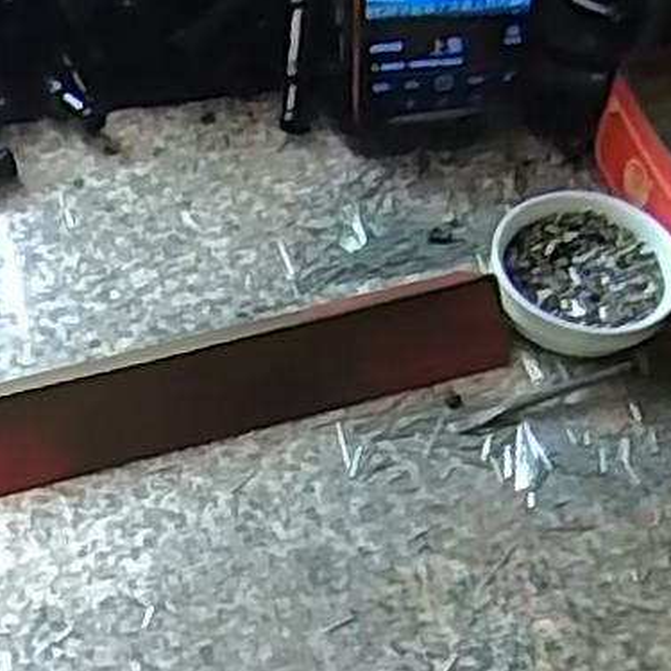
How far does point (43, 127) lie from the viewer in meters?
0.52

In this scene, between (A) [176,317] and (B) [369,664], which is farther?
(A) [176,317]

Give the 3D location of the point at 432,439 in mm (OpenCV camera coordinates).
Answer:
(36, 39, 419)

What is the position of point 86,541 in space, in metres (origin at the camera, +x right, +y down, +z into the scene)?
(-0.088, 0.073, 0.379)

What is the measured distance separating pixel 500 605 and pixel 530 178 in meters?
0.22

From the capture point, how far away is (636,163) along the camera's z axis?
48.4cm

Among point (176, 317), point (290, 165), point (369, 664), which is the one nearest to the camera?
point (369, 664)

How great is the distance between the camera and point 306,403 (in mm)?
423

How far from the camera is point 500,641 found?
36.9 centimetres

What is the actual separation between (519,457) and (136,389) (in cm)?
14.5

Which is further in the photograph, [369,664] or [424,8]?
[424,8]

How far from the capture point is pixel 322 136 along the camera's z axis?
1.715 ft

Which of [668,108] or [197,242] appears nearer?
[197,242]

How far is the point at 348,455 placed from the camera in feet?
1.35

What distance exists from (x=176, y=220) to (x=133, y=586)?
6.99 inches

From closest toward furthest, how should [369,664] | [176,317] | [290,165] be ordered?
[369,664] → [176,317] → [290,165]

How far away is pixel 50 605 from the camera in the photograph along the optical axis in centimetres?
36.2

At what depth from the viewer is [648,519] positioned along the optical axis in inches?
15.93

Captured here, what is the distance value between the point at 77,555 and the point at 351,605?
97mm

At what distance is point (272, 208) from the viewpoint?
0.49 meters

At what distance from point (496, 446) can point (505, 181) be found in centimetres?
14.6

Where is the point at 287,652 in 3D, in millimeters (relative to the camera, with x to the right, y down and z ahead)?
(-16, 106, 361)

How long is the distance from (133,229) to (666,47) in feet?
0.84
